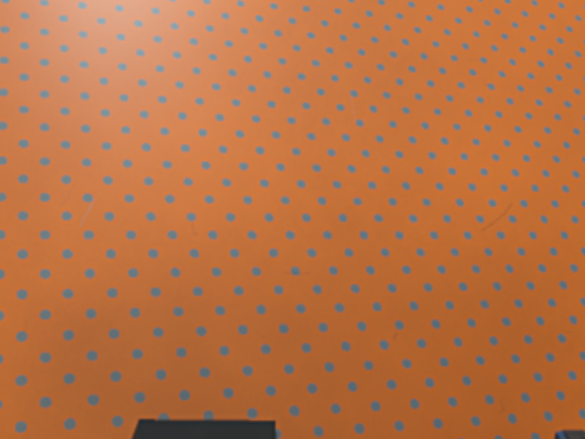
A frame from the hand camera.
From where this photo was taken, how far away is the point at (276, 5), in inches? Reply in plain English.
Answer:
In camera coordinates, the point at (276, 5) has a depth of 11.5in.
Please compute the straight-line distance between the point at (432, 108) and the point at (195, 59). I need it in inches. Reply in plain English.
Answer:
The point at (432, 108) and the point at (195, 59) are 3.5in apart.
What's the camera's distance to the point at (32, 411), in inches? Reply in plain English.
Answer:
The point at (32, 411) is at a depth of 7.9in.
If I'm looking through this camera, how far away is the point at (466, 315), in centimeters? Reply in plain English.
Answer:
The camera is separated from the point at (466, 315) by 25.2cm.
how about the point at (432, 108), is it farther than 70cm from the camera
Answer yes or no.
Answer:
no
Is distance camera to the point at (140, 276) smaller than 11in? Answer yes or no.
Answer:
yes
